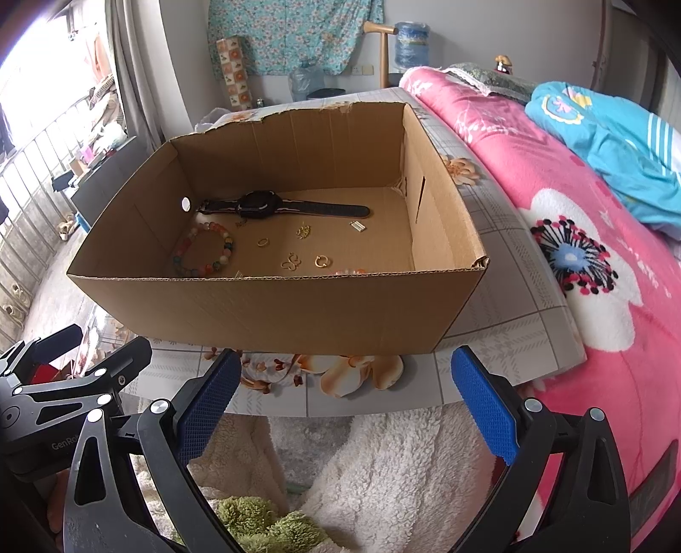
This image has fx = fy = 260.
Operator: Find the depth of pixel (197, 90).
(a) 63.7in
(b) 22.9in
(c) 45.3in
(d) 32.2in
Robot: c
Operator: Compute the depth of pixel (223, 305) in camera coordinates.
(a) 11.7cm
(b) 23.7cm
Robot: a
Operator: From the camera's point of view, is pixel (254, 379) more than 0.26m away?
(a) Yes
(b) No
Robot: b
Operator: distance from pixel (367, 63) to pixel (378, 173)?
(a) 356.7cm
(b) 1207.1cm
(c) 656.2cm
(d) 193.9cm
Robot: d
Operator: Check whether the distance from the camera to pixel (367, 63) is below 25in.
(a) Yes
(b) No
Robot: b
